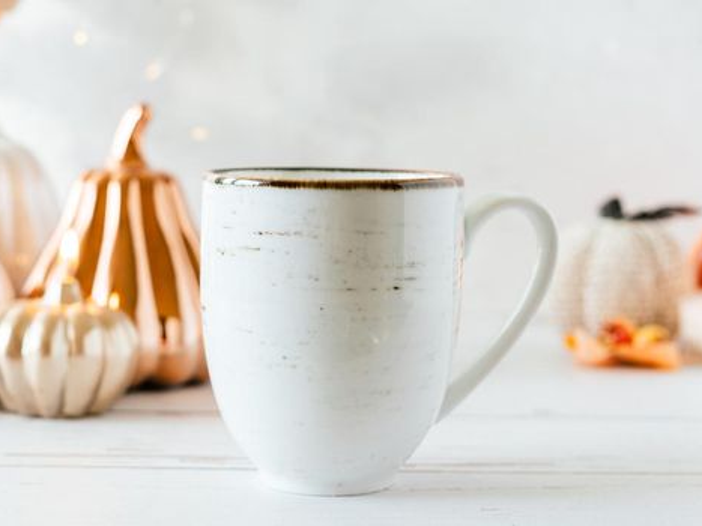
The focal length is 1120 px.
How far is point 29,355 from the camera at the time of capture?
0.67 metres

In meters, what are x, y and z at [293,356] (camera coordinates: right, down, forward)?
(-0.03, 0.04, 0.51)

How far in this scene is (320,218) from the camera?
0.49 meters

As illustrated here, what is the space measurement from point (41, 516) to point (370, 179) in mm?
212

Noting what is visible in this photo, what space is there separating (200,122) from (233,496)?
576 millimetres

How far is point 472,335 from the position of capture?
1009 millimetres

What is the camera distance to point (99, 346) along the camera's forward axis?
2.21ft

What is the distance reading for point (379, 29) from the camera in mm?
1052

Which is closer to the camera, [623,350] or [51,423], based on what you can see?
[51,423]

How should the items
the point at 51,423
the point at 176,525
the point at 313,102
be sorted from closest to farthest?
the point at 176,525 < the point at 51,423 < the point at 313,102

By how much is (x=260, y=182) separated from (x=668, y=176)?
695 mm

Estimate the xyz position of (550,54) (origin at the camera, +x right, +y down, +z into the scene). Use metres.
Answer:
(0.19, -0.20, 1.08)

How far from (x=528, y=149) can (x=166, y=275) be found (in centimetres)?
46

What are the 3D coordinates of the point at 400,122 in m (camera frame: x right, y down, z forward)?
(0.05, -0.13, 1.07)

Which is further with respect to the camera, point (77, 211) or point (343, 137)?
point (343, 137)

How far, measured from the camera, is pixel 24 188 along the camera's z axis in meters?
0.83

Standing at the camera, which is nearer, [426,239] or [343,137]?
[426,239]

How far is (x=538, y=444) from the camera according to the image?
25.5 inches

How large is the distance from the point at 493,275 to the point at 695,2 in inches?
12.7

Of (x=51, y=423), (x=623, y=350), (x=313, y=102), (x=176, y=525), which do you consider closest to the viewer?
(x=176, y=525)

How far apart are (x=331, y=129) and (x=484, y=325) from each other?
23 cm

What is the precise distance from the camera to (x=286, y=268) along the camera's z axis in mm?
500

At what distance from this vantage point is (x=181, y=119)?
1052 millimetres
